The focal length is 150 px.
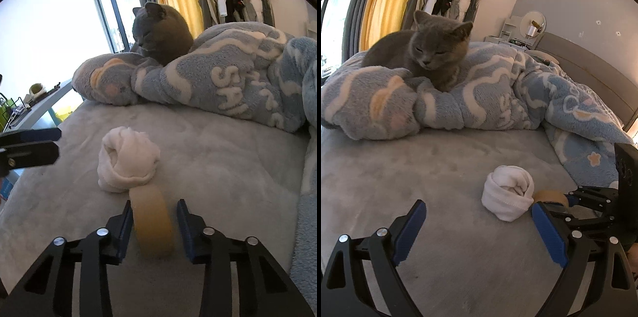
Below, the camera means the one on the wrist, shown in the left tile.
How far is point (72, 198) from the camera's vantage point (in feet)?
0.456

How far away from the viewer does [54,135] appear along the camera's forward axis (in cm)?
16.1

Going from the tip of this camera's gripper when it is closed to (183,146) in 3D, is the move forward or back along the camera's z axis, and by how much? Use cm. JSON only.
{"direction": "forward", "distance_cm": 5.3}

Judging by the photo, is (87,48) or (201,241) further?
(87,48)

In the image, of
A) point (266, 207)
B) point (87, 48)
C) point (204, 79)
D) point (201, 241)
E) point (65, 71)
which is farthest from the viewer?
point (87, 48)

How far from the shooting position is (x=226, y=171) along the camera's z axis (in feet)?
0.473

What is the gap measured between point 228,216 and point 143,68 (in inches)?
10.49

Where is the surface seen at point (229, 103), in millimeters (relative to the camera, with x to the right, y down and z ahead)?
(106, -82, 193)

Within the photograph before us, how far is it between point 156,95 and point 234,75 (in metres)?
0.129

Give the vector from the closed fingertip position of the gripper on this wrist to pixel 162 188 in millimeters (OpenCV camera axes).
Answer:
(6, -14, 12)

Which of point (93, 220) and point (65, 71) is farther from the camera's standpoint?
point (65, 71)

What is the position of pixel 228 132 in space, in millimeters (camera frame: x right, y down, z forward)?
(97, -37, 191)

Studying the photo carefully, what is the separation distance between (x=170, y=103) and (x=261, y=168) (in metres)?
0.174

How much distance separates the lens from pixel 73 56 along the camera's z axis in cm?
116.8

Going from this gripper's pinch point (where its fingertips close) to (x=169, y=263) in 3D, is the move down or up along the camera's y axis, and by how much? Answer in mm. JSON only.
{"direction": "down", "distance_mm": 36}

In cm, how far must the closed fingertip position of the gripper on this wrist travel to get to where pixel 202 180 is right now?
5.0

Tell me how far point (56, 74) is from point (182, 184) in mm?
1576

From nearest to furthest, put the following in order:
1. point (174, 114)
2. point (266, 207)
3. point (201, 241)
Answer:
point (201, 241), point (266, 207), point (174, 114)

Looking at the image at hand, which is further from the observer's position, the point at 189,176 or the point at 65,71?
the point at 65,71

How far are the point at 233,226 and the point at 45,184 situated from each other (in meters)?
0.221

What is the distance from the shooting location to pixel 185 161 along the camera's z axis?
0.162 m

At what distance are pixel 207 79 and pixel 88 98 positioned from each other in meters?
0.234

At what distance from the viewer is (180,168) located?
15.5cm

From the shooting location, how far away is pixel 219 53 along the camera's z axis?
0.171 metres

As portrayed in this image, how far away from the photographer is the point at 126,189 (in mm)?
138

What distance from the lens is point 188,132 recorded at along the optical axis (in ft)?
0.652

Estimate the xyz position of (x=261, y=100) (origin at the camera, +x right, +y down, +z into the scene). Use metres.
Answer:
(0.157, -0.091, 0.177)
